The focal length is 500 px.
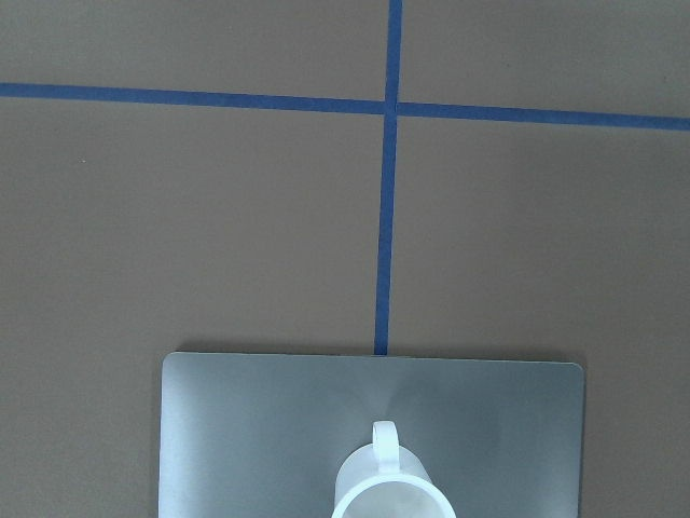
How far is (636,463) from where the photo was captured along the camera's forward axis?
37.9 cm

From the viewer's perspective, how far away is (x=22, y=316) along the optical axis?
1.198ft

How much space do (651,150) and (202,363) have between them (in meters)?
0.37

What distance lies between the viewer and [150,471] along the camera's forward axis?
0.37 m

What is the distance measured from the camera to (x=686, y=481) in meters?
0.38

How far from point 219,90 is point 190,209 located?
0.296 ft

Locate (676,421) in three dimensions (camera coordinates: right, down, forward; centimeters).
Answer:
(25.3, 12.2, 38.0)

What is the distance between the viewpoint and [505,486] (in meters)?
0.36

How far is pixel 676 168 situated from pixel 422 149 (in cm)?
19.4

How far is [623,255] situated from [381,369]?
203 mm

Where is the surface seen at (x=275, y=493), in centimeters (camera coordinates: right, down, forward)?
(-5.0, 16.7, 35.9)

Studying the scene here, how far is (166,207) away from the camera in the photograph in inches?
14.46

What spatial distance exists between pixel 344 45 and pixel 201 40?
0.10 metres

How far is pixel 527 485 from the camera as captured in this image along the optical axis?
364 mm

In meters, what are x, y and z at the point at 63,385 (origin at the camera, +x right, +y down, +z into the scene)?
(-0.207, 0.091, 0.366)

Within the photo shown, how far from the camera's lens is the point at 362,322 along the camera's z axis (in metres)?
0.37

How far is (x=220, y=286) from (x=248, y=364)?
60 millimetres

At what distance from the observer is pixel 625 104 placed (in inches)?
14.78
